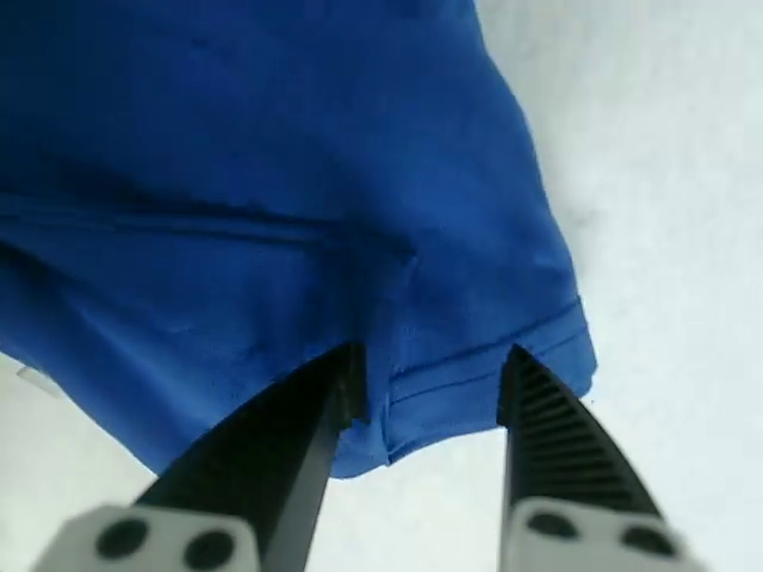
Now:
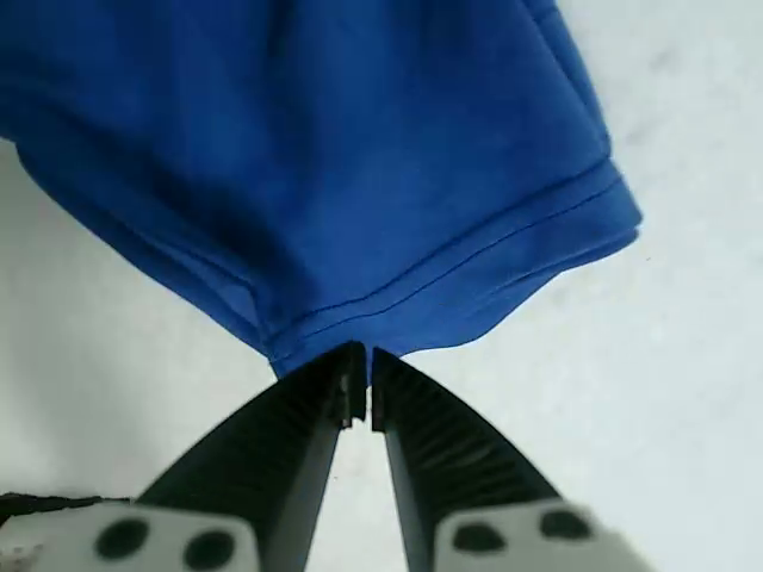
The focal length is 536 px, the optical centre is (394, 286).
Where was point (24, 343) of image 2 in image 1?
out of view
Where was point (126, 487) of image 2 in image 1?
out of view
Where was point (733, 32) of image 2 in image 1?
[655, 206]
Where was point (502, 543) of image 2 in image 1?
on the gripper
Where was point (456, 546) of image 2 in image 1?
on the gripper
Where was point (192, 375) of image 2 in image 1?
[23, 409]
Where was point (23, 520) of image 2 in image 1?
out of view
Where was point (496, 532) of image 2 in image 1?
on the gripper
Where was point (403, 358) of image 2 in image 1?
hidden
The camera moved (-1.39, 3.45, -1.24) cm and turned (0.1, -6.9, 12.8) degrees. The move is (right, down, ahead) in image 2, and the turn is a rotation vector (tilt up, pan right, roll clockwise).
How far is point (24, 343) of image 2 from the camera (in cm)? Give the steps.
Match in image 1: out of view, so can't triangulate
Estimated depth ≈ 21.7 cm
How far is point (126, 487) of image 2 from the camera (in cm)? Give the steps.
Match in image 1: out of view, so can't triangulate
Estimated depth ≈ 24.8 cm
